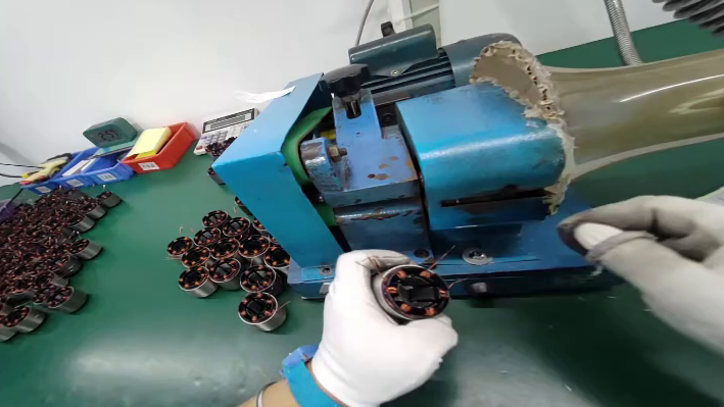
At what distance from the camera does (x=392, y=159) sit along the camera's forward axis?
0.255m

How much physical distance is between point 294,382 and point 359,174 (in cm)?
20.1

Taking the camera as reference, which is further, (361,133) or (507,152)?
(361,133)

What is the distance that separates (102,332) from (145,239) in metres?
0.236

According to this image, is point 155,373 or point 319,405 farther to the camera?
point 155,373

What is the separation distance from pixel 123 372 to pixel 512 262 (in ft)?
1.443

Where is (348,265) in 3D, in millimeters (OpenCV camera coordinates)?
(-11, 55, 221)

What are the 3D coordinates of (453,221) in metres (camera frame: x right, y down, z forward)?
(0.062, 0.018, 0.269)

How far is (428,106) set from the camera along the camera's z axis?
29.2cm

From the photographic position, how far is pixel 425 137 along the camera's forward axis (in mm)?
244

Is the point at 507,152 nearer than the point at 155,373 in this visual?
Yes

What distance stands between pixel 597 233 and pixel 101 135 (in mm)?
1050

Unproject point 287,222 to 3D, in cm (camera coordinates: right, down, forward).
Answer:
(-6.1, 2.0, 25.4)

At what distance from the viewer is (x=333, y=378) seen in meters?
0.205

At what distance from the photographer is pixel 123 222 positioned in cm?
61.1

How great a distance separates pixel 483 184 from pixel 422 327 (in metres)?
0.123

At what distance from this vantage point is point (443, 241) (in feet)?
1.093

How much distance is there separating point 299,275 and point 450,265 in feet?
0.451

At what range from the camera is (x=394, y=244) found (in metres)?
0.306

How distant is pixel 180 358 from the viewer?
0.319m

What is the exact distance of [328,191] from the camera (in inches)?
9.38
